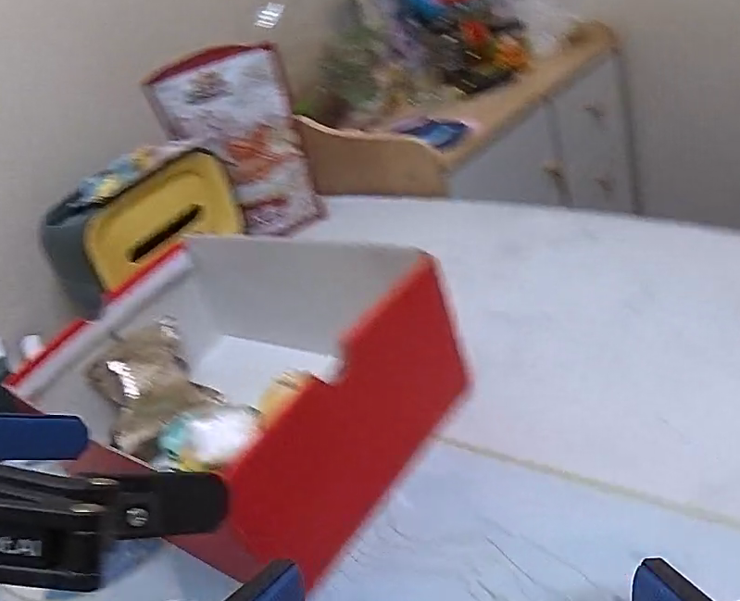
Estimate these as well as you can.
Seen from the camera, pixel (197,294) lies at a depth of 25.0 inches.
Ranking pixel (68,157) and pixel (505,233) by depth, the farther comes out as pixel (68,157).
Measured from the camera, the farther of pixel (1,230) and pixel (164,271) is pixel (1,230).
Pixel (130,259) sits 27.2 inches from the camera.
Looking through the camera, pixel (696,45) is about 41.6 inches away.
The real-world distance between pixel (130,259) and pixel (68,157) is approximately 8.7 inches.
